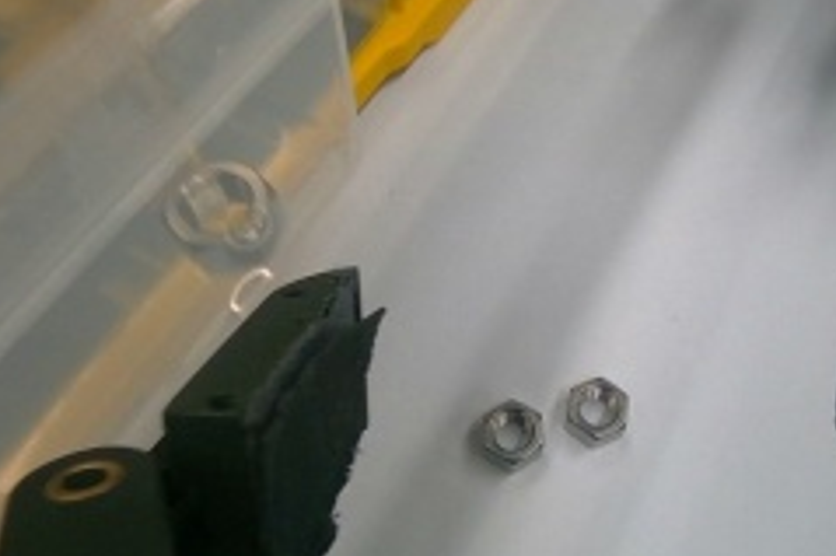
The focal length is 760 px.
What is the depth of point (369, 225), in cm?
30.6
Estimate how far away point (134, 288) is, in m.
0.25
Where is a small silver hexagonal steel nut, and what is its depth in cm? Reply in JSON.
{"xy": [596, 403], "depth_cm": 27.2}
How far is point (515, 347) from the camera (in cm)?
28.4
